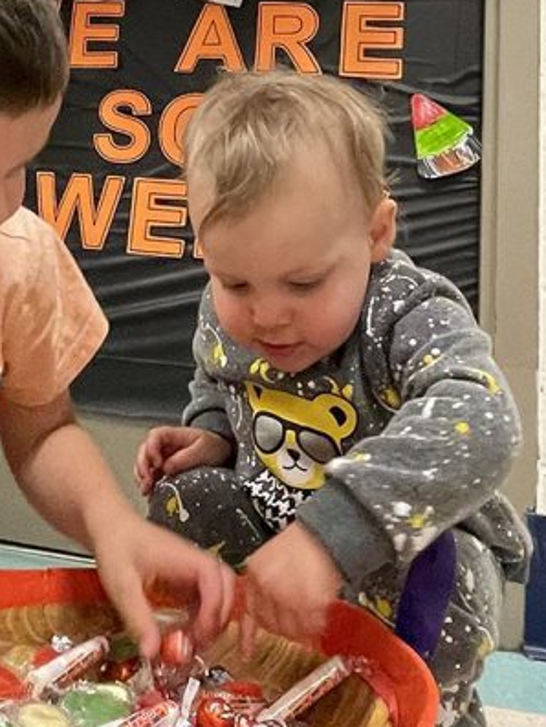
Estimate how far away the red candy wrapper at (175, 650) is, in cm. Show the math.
Endpoints: (177, 629), (177, 666)
Actual span ≈ 2.1 cm
Span in the image = 666 - 629 = 37 px
Focal length ≈ 970 px
Depth = focal length * actual span / span in the image = 970 * 2.1 / 37 = 55.1 cm
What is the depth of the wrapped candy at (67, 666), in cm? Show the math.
Endpoints: (27, 690), (109, 640)
Actual span ≈ 5.5 cm
Span in the image = sqrt((109 - 27)^2 + (690 - 640)^2) = 96 px
Depth = focal length * actual span / span in the image = 970 * 5.5 / 96 = 55.6 cm
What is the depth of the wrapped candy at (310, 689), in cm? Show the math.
Endpoints: (266, 722), (347, 659)
Actual span ≈ 5.7 cm
Span in the image = sqrt((347 - 266)^2 + (722 - 659)^2) = 103 px
Depth = focal length * actual span / span in the image = 970 * 5.7 / 103 = 53.7 cm
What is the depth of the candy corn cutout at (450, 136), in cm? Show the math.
Endpoints: (427, 96), (427, 179)
Actual span ≈ 10.5 cm
Span in the image = 179 - 96 = 83 px
Depth = focal length * actual span / span in the image = 970 * 10.5 / 83 = 122.7 cm
